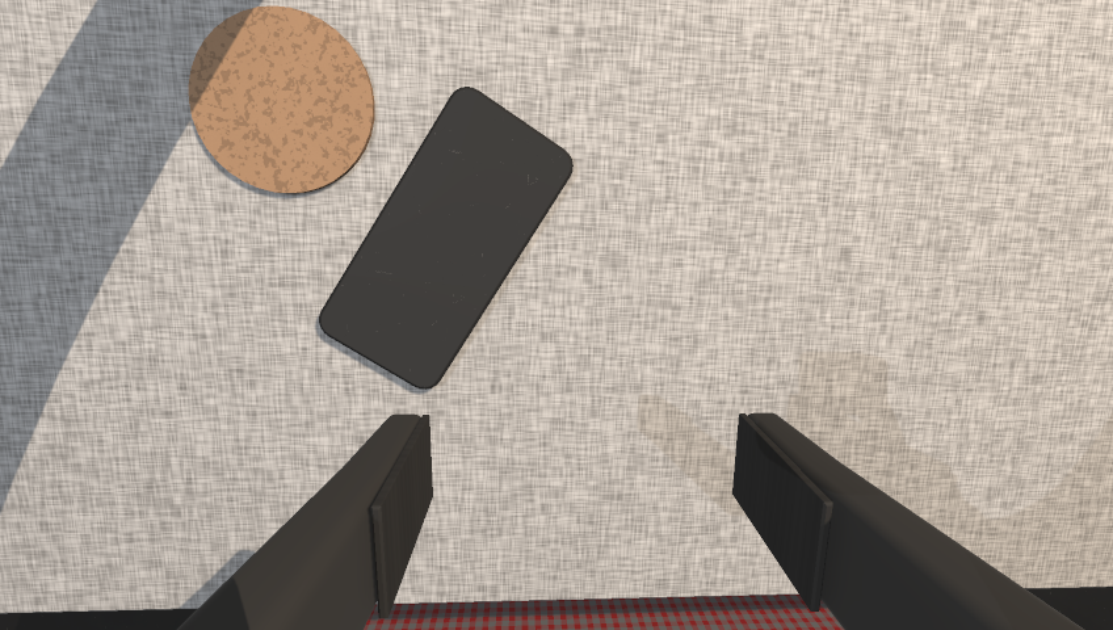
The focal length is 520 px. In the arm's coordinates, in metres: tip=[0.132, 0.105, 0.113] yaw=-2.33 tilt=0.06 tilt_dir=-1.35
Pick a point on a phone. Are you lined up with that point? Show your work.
Phone: at (446, 239)
Where the gripper would land: (546, 320)
Offset right in the picture ~ -0.055 m
Offset up in the picture ~ 0.046 m
Picture right, in the arm's axes = (cos(yaw), sin(yaw)) = (cos(-2.33), sin(-2.33)) = (-0.688, -0.725)
Picture up, in the arm's axes = (-sin(yaw), cos(yaw)) = (0.725, -0.688)
Move = offset right * picture right + offset up * picture up = -0.055 * (-0.688, -0.725) + 0.046 * (0.725, -0.688) = (0.071, 0.008) m
Target = tip + move = (0.132, 0.105) + (0.071, 0.008) = (0.203, 0.113) m
Distance to move = sqrt(0.071**2 + 0.008**2) = 0.071 m
Lined up (within 0.02 m)? 0.071 >= 0.02, so no
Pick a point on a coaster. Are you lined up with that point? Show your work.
Coaster: at (281, 100)
Where the gripper would land: (546, 320)
Offset right in the picture ~ -0.137 m
Offset up in the picture ~ 0.117 m
Picture right, in the arm's axes = (cos(yaw), sin(yaw)) = (cos(-2.33), sin(-2.33)) = (-0.688, -0.725)
Picture up, in the arm's axes = (-sin(yaw), cos(yaw)) = (0.725, -0.688)
Move = offset right * picture right + offset up * picture up = -0.137 * (-0.688, -0.725) + 0.117 * (0.725, -0.688) = (0.179, 0.019) m
Target = tip + move = (0.132, 0.105) + (0.179, 0.019) = (0.311, 0.124) m
Distance to move = sqrt(0.179**2 + 0.019**2) = 0.180 m
Lined up (within 0.02 m)? 0.180 >= 0.02, so no
